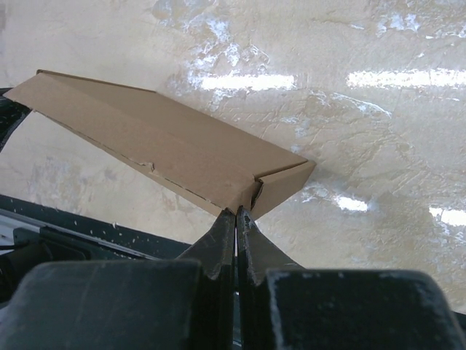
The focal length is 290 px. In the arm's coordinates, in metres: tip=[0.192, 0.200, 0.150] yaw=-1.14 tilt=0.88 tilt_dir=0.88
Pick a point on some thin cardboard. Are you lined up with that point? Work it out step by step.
Thin cardboard: at (220, 167)
Spot straight below the gripper: (268, 200)
Offset right in the image ≈ -0.017 m
Offset up in the image ≈ 0.022 m
Image right, in the arm's axes = (cos(yaw), sin(yaw)) = (cos(-1.14), sin(-1.14)) = (0.418, -0.909)
Image up, in the arm's axes = (-sin(yaw), cos(yaw)) = (0.909, 0.418)
Move = offset right · image right + offset up · image up = -0.017 · (0.418, -0.909) + 0.022 · (0.909, 0.418) = (0.013, 0.025) m
Goal = tip + move = (0.192, 0.200) + (0.013, 0.025) = (0.205, 0.225) m
Distance to move = √(0.013² + 0.025²) = 0.028 m
Lined up (within 0.02 m)? 0.028 ≥ 0.02, so no
